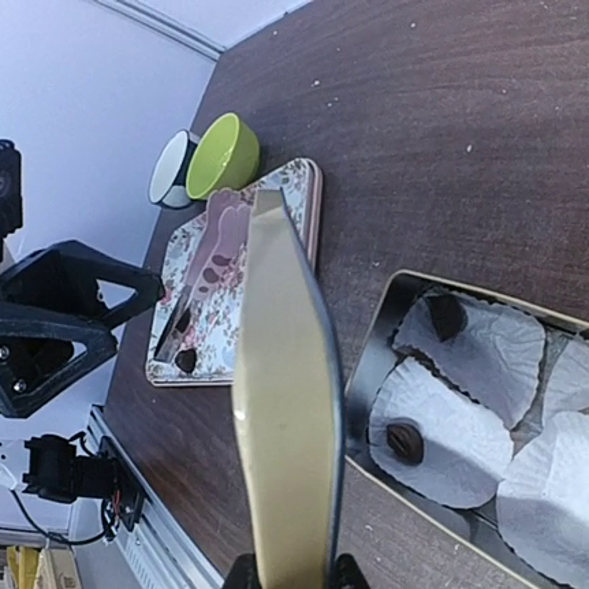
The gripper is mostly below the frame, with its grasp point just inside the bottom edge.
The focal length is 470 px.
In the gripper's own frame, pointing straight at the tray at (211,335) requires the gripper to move down.
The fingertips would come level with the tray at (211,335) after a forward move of 39.8 centimetres.
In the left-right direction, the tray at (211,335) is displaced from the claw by 9.0 centimetres to the left.
